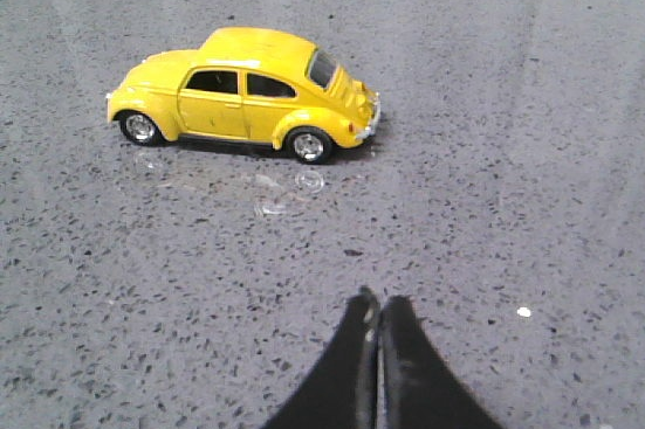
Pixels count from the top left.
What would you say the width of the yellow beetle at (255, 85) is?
4.6 cm.
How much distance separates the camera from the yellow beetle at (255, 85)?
22.0 cm.
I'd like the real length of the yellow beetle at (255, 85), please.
10.5 cm.
